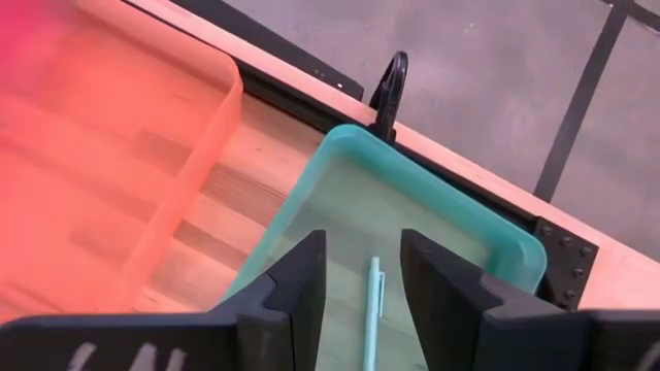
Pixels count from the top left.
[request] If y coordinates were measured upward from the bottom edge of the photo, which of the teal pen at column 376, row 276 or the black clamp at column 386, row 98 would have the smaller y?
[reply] The teal pen.
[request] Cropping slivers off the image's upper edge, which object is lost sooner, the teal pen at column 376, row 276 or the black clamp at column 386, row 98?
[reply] The black clamp.
